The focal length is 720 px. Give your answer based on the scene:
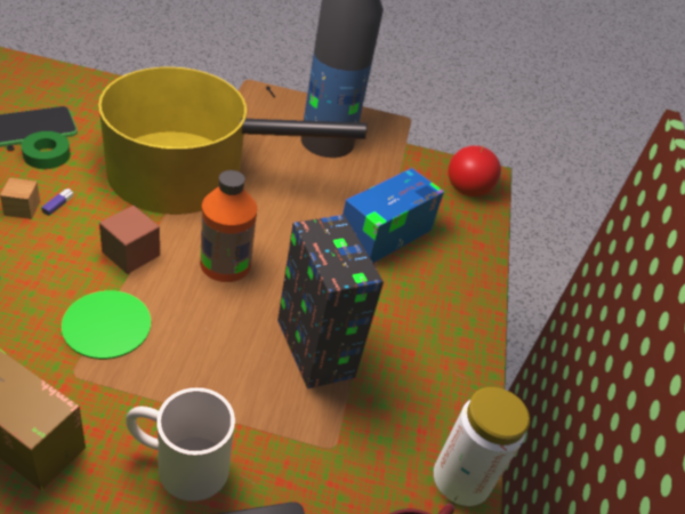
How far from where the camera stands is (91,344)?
806 millimetres

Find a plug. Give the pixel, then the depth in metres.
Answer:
(56,202), 0.951 metres

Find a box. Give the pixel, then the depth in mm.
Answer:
[15, 415], 649 mm

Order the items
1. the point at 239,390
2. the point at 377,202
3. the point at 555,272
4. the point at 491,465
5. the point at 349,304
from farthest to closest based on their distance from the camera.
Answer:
the point at 555,272
the point at 377,202
the point at 239,390
the point at 349,304
the point at 491,465

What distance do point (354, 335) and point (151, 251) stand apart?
0.302 m

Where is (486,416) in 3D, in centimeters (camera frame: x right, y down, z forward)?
(13.2, 14.6, 67.4)

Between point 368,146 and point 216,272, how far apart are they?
0.395 metres

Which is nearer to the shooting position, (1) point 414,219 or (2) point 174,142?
(1) point 414,219

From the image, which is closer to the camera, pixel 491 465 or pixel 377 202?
pixel 491 465

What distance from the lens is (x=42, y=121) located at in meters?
1.077

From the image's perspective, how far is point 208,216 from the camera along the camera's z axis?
0.850m

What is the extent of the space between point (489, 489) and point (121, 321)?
1.470 ft

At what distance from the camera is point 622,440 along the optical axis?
0.949 meters

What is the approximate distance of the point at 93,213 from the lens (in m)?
0.965

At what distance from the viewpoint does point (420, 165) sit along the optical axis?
45.95 inches

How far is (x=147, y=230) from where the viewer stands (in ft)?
2.898

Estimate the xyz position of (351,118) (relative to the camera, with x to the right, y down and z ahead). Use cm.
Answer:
(1.3, -21.1, 110.0)

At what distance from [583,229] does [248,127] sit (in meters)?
1.418

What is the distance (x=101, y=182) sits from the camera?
1013 mm

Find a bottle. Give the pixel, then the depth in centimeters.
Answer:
[227,230], 85.2 centimeters
